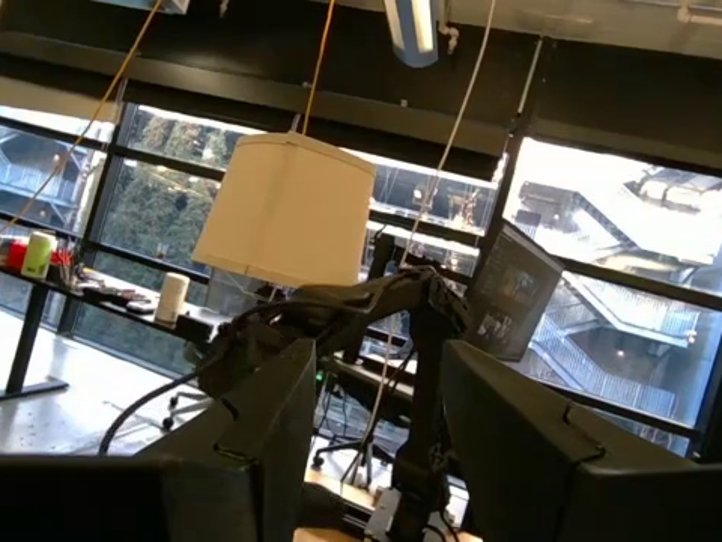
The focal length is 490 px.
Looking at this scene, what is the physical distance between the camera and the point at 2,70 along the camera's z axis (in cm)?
425.6

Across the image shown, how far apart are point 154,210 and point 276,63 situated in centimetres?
157.0

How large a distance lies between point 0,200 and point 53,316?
123.4cm

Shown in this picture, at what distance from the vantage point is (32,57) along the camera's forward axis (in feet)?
13.53

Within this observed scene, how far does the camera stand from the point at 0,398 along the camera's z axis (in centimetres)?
265.3

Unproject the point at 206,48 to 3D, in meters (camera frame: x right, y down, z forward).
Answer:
(-1.241, -1.781, 3.841)

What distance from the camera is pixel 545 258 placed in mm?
1541

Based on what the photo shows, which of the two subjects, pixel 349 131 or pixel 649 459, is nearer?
pixel 649 459

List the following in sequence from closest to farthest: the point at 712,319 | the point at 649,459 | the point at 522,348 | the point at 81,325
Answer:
the point at 649,459
the point at 522,348
the point at 712,319
the point at 81,325

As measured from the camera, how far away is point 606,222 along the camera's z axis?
343.2cm

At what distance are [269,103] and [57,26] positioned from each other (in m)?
2.16

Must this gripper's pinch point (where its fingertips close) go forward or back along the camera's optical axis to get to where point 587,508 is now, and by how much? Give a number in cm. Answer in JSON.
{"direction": "back", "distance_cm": 5.4}

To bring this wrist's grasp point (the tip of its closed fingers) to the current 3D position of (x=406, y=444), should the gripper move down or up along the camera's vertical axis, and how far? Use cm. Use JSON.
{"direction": "down", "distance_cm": 25.1}

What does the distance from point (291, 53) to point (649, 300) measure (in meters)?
3.13

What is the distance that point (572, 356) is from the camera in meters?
3.48

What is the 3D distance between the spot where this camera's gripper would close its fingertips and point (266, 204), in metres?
0.57

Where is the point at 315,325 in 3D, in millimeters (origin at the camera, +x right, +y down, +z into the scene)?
(-47, 56, 494)

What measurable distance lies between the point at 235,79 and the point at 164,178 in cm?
101.9

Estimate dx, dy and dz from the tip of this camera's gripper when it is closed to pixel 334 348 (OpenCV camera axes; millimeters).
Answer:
(-30, 57, 373)

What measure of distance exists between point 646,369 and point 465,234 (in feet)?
4.96

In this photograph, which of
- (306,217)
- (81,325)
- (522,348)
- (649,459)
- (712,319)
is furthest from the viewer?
(81,325)

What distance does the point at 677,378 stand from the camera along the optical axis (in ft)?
10.98

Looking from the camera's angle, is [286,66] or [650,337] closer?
[650,337]

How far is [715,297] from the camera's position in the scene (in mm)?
3314

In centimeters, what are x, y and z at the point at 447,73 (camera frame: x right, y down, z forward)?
(60.9, -140.8, 351.4)

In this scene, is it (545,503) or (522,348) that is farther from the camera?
(522,348)

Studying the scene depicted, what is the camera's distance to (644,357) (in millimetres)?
3390
